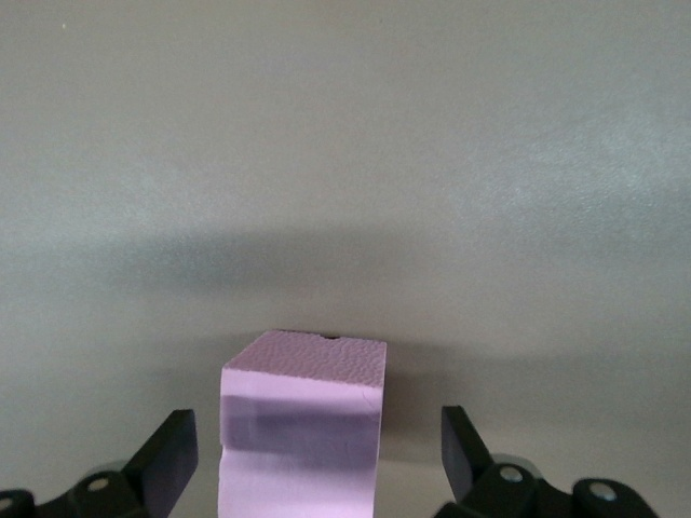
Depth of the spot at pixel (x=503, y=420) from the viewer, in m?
The camera is 0.198 m from the spot at pixel (x=503, y=420).
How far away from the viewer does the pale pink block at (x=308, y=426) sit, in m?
It's about 0.146 m away.
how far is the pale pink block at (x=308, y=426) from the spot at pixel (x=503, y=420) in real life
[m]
Close to 0.104 m.
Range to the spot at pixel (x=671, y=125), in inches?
Maybe 7.0 in.
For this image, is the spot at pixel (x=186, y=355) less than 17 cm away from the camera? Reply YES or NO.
NO
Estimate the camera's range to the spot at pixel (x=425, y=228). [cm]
Somewhere near 19.5 cm.
